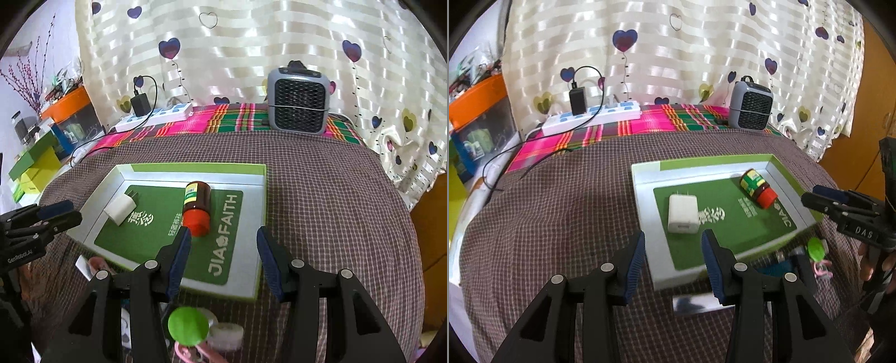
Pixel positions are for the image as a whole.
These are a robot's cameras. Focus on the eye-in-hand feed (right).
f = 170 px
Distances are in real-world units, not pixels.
The distance separating the spot at 612,84 and the spot at 781,78 is roughly 58.8 centimeters.
The range offset of the white power strip near 607,115 beyond the white plug charger near 683,214 is 17.9 centimeters.
In camera coordinates, the red lid near 767,198 has a depth of 20.8 centimeters.
The Euclidean distance from the white plug charger near 683,214 to the spot at 562,132 measures 35.9 centimeters.
From the viewpoint of this photo, the spot at 652,166 is 22.1 centimeters away.
